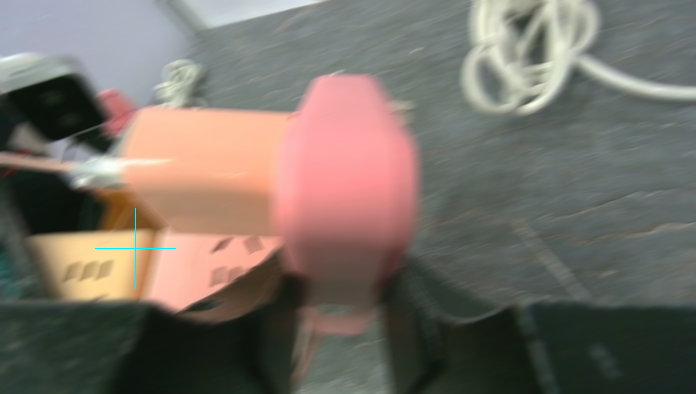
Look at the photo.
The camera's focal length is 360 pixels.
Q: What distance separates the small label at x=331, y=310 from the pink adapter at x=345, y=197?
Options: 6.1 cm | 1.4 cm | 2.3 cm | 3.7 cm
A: 6.1 cm
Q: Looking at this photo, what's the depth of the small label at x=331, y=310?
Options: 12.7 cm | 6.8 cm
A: 12.7 cm
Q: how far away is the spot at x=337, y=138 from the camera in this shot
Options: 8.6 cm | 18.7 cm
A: 8.6 cm
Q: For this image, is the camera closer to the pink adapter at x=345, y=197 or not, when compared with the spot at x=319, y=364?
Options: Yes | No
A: Yes
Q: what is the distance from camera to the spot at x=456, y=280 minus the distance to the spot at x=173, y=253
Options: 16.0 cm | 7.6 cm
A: 7.6 cm
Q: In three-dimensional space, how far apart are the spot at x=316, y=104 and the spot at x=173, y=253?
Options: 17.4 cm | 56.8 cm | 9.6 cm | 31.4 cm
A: 9.6 cm
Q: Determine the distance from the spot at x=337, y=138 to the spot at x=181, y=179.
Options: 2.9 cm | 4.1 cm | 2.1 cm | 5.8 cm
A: 5.8 cm
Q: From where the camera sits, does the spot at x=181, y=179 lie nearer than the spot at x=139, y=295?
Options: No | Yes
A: Yes
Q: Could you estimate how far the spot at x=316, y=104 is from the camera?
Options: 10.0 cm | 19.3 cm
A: 10.0 cm
